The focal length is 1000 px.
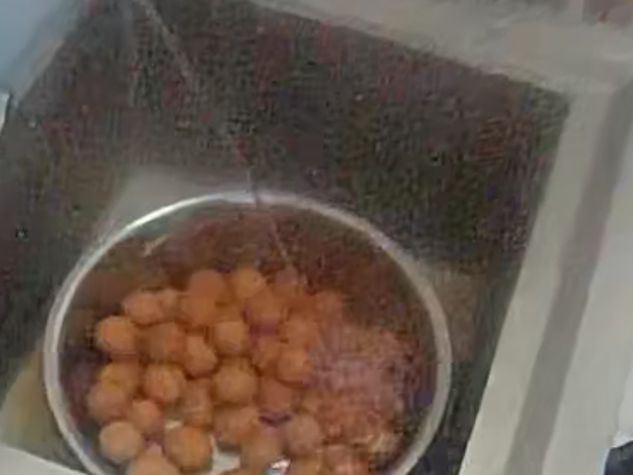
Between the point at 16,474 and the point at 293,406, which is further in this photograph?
the point at 293,406

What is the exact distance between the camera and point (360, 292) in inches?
40.01

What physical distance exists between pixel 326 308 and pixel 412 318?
0.087 metres

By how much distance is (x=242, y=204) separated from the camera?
1040 millimetres

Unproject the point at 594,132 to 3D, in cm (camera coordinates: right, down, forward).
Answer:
(24.3, -9.0, 91.8)

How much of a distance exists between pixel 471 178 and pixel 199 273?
0.321 meters

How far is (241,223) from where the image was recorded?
102.9cm

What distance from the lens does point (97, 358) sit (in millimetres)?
984

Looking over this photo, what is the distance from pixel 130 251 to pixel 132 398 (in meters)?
0.157

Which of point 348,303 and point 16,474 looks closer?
point 16,474

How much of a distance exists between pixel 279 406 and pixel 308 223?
19.1 centimetres

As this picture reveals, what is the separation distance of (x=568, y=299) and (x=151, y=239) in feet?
1.489

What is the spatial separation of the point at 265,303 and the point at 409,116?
0.233 metres

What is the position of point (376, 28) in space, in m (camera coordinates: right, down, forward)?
(0.056, -0.201, 1.014)

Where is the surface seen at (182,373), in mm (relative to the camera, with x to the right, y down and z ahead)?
(-135, 137, 991)

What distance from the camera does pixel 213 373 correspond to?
3.250 feet

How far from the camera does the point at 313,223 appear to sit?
102.7cm

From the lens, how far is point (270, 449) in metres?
0.940

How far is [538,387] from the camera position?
0.722m

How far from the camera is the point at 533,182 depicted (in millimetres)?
1095
